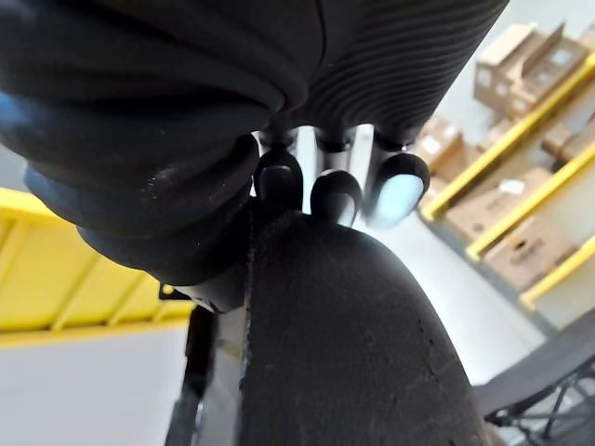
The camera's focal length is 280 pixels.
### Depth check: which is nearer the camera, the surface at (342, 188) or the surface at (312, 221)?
surface at (312, 221)

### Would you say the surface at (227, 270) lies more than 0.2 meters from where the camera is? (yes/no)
No

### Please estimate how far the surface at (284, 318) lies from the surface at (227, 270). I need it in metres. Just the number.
0.030

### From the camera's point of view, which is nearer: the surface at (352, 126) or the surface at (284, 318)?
surface at (284, 318)

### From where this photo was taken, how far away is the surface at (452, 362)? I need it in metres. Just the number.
0.065

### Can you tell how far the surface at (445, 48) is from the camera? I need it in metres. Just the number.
0.068

